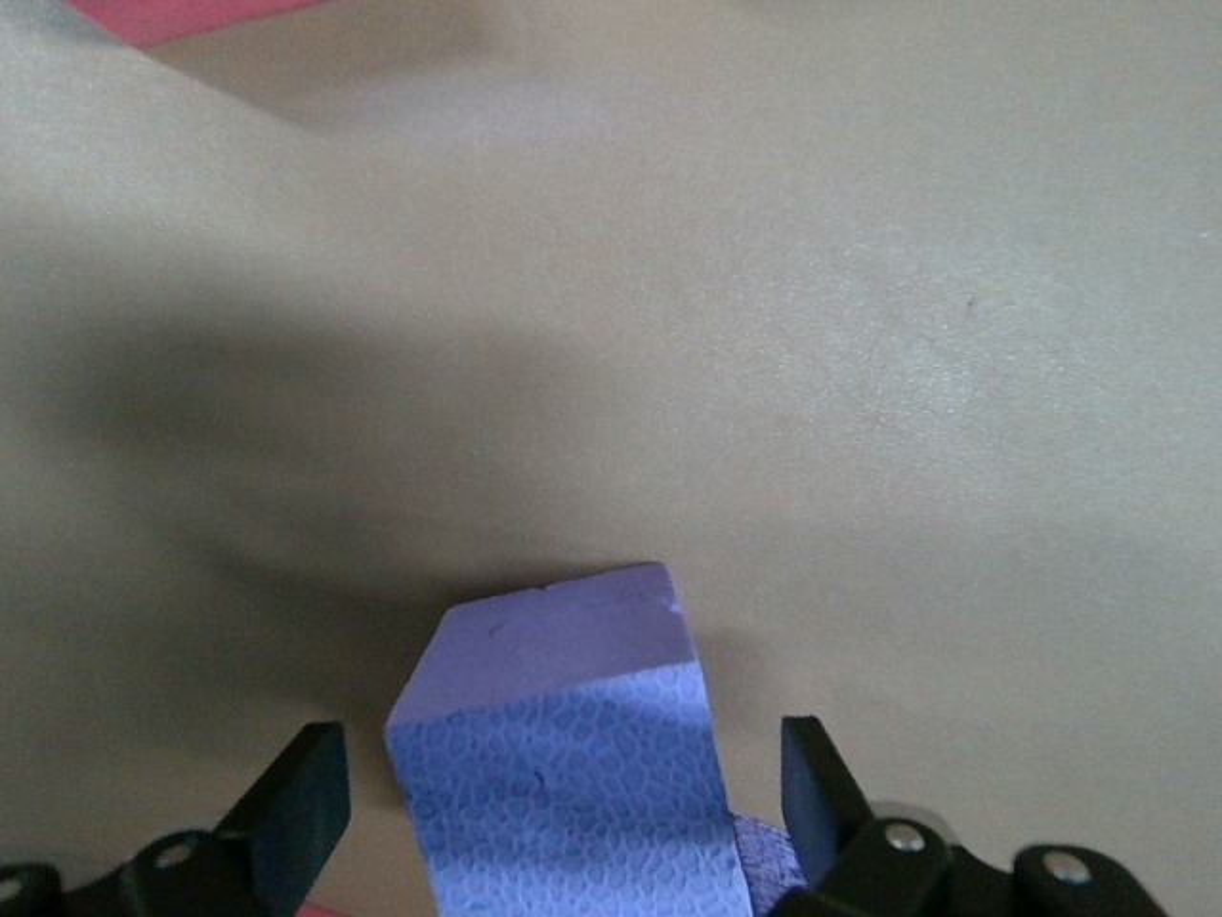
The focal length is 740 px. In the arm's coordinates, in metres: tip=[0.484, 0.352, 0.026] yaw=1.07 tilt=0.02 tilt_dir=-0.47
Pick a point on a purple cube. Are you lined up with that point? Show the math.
Purple cube: pixel (554, 755)
Where the gripper would land: (566, 730)
Error right in the picture: about 0.000 m
Error up in the picture: about 0.011 m (measured in the arm's xy plane; from this camera angle, the point appears below the landing spot)
Picture right, in the arm's axes = (cos(yaw), sin(yaw)) = (cos(1.07), sin(1.07)) = (0.480, 0.877)
Picture up, in the arm's axes = (-sin(yaw), cos(yaw)) = (-0.877, 0.480)
Move = error right * picture right + error up * picture up = 0.000 * (0.480, 0.877) + 0.011 * (-0.877, 0.480) = (-0.010, 0.005) m
Goal = tip + move = (0.484, 0.352) + (-0.010, 0.005) = (0.474, 0.357) m
Length of the move = sqrt((-0.010)^2 + 0.005^2) = 0.011 m
Lined up (within 0.02 m)? 0.011 < 0.02, so yes
